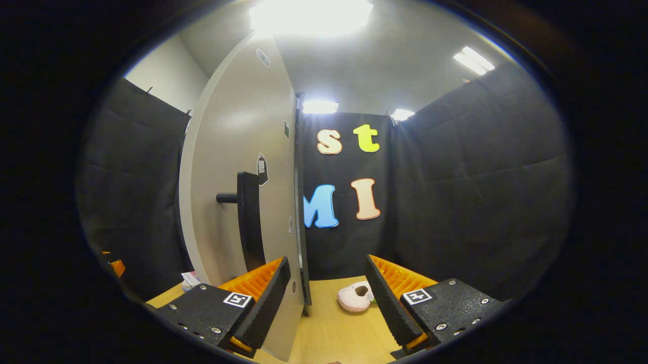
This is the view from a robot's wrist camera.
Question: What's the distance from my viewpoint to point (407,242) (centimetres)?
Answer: Around 85.7 cm

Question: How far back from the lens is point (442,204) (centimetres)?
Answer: Around 69.0 cm

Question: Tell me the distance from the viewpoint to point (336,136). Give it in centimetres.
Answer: Around 115.5 cm

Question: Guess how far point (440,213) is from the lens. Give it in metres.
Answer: Around 0.695 m

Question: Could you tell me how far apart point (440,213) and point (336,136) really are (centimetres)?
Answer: Around 91.1 cm

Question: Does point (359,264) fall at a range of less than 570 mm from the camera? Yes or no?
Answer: No

